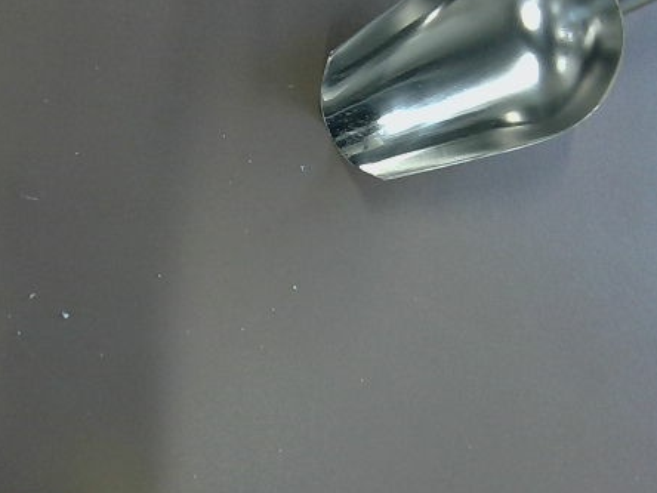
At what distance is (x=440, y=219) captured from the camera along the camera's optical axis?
36.7 centimetres

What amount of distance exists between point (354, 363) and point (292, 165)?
11.0cm

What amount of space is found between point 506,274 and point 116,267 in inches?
8.13

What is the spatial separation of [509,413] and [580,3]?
0.215 m

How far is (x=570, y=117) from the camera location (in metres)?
0.336

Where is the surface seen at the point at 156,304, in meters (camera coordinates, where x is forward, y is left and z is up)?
(0.355, 0.089, -0.030)

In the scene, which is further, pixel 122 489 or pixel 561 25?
pixel 122 489

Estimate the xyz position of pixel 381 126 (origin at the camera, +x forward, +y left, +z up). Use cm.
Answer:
(34.6, -2.7, 6.1)

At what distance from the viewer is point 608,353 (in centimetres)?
37.9

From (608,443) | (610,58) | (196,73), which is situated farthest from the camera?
(608,443)

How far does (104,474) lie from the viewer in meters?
0.358

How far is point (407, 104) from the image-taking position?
342 mm

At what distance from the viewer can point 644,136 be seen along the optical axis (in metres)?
0.373

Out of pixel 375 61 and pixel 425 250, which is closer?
pixel 375 61

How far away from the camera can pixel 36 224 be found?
0.347 meters

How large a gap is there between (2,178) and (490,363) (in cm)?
27.2

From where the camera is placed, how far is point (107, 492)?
1.178 ft

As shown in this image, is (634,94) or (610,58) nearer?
(610,58)

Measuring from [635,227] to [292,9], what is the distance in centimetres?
22.0

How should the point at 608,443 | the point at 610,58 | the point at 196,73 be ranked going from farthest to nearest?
the point at 608,443
the point at 196,73
the point at 610,58

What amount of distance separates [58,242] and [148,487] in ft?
0.445

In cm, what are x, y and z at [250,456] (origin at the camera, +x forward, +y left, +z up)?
(36.4, 4.1, -11.1)

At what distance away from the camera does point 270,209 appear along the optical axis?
35.8cm
